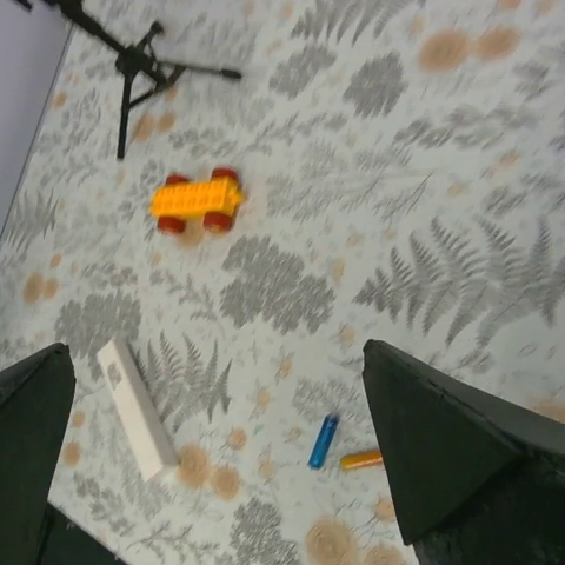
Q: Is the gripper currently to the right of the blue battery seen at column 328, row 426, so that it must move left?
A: no
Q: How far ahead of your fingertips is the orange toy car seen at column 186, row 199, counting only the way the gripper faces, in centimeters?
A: 32.5 centimeters
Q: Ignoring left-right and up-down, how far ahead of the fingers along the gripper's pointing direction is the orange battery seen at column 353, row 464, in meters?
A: 0.062 meters
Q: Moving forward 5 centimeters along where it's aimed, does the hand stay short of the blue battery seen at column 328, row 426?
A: yes
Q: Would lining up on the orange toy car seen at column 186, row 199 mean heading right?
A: no
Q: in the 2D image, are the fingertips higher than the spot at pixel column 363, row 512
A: yes
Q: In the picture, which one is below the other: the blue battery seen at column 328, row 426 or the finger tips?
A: the blue battery seen at column 328, row 426
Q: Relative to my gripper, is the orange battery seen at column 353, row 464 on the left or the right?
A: right
